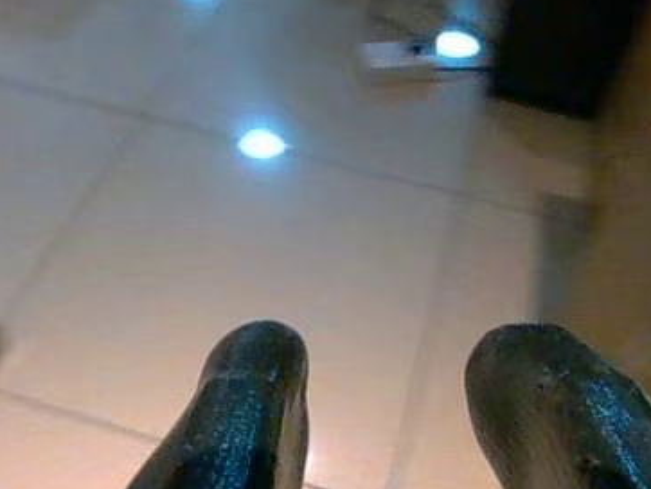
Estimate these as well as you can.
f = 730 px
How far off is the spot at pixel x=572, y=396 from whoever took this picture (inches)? 2.9
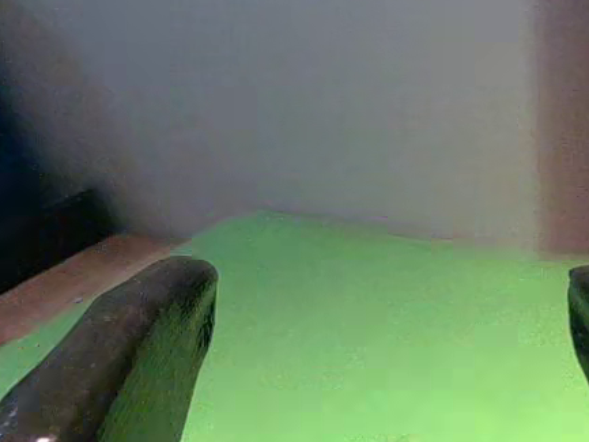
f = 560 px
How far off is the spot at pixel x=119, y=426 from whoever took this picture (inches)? 2.6
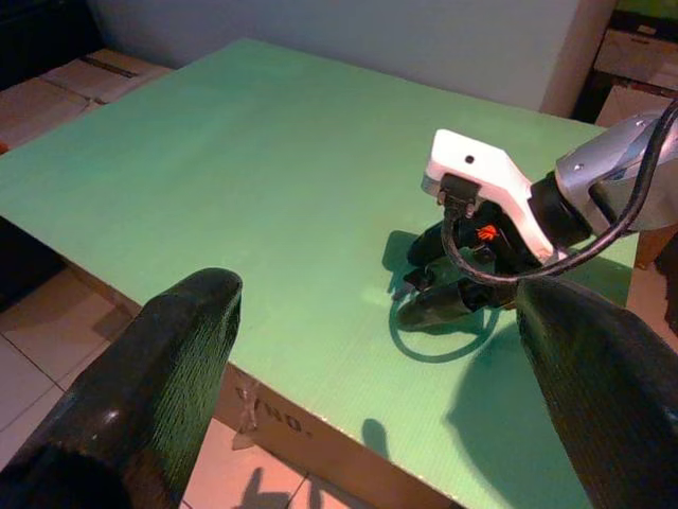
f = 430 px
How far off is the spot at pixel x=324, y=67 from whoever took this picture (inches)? 23.5
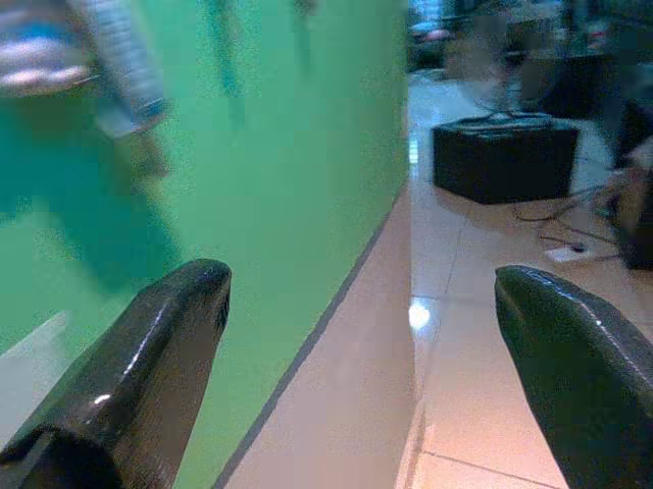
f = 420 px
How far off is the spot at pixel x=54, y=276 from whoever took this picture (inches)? 5.2
